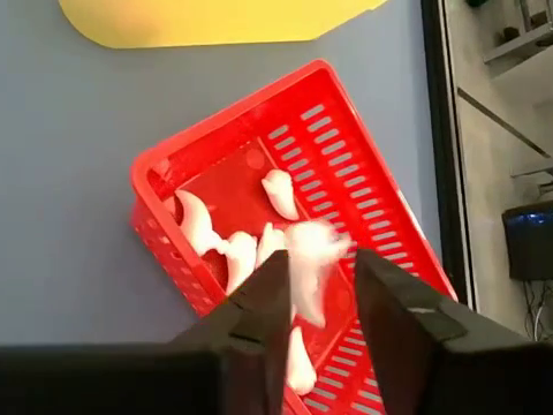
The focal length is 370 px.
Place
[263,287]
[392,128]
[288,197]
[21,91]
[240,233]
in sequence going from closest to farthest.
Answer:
[263,287]
[21,91]
[240,233]
[288,197]
[392,128]

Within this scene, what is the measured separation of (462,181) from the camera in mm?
325

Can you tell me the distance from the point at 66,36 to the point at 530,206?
267.3cm

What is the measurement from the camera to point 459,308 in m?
0.070

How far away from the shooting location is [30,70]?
0.149m

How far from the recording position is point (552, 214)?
7.028 ft

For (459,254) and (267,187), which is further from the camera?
(459,254)

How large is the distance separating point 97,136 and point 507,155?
3.080m

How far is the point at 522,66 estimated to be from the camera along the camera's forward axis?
2704mm

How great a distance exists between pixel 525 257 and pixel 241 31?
2.533m

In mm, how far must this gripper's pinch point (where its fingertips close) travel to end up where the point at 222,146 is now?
82

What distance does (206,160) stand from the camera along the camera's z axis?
0.555ft

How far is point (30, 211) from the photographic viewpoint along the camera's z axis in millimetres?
140

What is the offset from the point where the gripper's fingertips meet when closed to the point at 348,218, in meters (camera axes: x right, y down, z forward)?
(0.028, -0.012, 0.101)

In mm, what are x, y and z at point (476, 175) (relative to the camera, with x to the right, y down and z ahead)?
(1225, -195, 2280)

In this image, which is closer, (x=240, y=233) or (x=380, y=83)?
(x=240, y=233)

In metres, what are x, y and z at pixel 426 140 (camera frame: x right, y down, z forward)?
(0.134, -0.060, 0.334)

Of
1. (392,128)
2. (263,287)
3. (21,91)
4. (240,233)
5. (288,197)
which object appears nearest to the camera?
(263,287)

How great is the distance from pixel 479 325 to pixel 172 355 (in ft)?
0.172

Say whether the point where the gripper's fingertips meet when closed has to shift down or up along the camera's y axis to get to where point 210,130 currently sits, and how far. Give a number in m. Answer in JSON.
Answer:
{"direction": "up", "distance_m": 0.044}

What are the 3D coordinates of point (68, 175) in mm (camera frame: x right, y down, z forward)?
(-82, -13, 150)

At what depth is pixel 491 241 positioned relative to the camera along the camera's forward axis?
222.0 cm

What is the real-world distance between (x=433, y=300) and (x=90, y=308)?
5.01 inches

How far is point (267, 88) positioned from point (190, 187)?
0.062 metres

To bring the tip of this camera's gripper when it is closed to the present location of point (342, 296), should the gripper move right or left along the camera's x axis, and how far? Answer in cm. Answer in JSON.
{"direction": "right", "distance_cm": 2.7}

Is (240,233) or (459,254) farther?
(459,254)

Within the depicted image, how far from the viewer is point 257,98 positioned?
0.143 m
